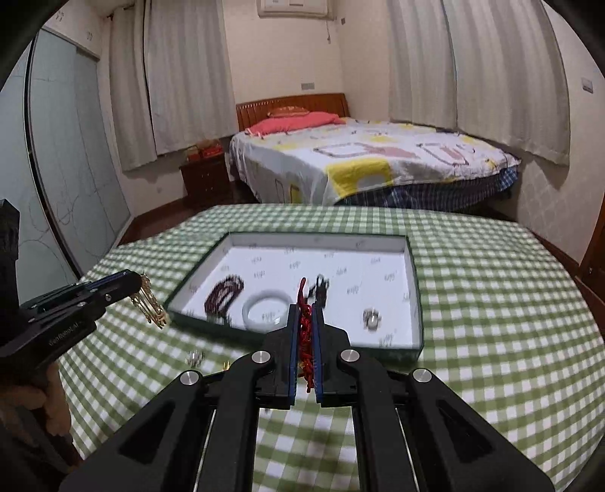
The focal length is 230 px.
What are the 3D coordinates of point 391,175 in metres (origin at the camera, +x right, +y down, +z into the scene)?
(0.266, -0.241, 0.656)

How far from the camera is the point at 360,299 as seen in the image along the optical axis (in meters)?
0.298

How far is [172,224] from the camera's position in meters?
1.910

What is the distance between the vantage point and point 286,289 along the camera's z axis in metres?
0.334

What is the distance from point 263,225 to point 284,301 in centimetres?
28.8

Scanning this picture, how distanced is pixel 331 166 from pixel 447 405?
2.090ft

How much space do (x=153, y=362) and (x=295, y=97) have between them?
2822 millimetres

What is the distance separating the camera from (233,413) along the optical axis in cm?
5.0

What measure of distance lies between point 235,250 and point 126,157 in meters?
2.425

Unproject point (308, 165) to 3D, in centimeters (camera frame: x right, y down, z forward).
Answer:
(1.0, -26.5, 67.1)

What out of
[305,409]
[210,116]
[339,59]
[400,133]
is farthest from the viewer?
[339,59]

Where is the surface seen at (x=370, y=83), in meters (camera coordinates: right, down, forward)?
(0.722, -1.881, 1.990)

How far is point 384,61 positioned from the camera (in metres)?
1.651

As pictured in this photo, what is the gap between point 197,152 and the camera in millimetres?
1999

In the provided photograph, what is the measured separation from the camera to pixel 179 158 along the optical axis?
2.098m

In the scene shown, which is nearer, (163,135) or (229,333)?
(229,333)

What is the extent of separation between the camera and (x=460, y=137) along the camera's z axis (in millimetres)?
1196

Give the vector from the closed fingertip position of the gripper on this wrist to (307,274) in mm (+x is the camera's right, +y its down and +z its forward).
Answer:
(3, -5, 229)

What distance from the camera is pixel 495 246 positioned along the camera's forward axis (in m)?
0.350

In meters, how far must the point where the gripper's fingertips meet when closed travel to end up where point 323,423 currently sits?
0.130

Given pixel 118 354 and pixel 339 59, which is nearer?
pixel 118 354

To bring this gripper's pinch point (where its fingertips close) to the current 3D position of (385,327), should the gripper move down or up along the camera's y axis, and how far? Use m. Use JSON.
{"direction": "down", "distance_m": 0.052}

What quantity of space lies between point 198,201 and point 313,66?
212.5 cm

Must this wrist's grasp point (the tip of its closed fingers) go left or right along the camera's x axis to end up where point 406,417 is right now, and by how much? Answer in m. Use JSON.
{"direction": "right", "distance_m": 0.032}

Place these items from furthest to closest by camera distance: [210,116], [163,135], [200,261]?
[210,116] → [163,135] → [200,261]

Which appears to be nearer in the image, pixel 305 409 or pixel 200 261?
pixel 305 409
